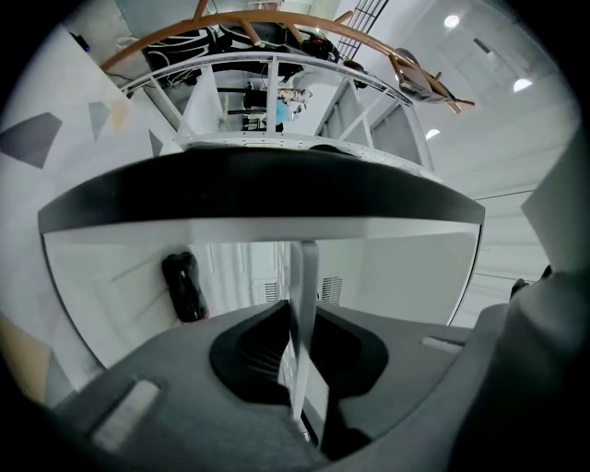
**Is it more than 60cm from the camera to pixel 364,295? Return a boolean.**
False

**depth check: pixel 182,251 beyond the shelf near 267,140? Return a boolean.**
False

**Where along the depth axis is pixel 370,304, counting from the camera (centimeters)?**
~26.0cm.

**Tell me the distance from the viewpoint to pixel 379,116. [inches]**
~31.6in.

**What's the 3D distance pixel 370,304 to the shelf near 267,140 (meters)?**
~0.535m.

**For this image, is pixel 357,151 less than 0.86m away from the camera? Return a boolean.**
True

